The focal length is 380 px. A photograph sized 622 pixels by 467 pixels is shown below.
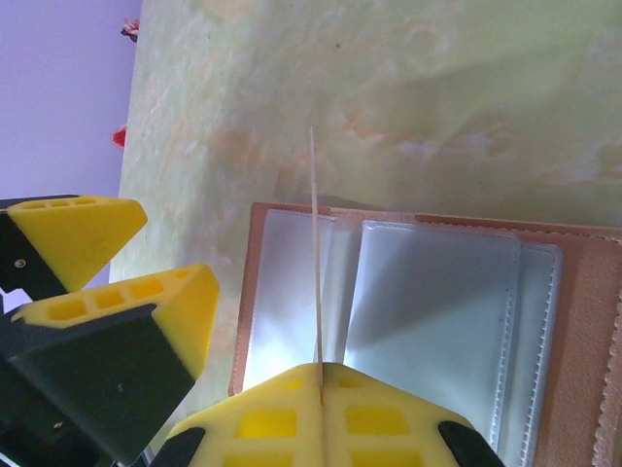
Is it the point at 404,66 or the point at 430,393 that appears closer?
the point at 430,393

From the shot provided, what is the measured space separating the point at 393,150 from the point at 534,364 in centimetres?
8.3

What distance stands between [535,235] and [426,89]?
6.3 cm

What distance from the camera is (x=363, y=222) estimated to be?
149mm

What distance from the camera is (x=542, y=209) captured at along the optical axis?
3.85 inches

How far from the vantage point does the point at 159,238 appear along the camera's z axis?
36.9cm

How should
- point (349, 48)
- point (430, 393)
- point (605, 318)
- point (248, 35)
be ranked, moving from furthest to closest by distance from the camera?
point (248, 35) > point (349, 48) > point (430, 393) > point (605, 318)

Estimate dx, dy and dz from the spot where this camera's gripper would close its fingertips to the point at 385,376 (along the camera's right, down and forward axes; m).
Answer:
(0.024, 0.014, 0.041)

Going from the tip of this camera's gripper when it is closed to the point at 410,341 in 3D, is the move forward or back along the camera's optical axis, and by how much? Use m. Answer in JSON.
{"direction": "forward", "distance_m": 0.034}

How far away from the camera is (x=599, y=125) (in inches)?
3.52

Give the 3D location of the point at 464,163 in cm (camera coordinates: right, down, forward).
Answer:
(4.7, -2.2, 11.7)

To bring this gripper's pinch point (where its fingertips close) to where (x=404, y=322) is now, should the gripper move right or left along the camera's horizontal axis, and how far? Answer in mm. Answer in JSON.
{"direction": "right", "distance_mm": 29}

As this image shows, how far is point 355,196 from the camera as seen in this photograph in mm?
155

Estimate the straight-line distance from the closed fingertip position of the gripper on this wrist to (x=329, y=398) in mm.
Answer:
21

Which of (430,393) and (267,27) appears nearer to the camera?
(430,393)

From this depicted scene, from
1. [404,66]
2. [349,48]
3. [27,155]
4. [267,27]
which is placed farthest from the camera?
[27,155]

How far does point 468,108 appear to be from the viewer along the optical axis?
0.12 meters

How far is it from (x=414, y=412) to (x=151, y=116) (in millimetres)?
459

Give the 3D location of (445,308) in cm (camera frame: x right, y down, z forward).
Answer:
(4.1, 2.3, 11.8)

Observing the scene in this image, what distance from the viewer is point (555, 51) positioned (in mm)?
99

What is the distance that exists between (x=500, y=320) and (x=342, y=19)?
0.473ft

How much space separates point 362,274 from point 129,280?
0.278 ft

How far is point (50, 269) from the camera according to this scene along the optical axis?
0.20 metres

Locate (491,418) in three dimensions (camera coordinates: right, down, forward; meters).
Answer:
(0.049, 0.051, 0.103)

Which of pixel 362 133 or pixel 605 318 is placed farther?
pixel 362 133

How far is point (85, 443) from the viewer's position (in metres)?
0.12

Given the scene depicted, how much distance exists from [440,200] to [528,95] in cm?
3.8
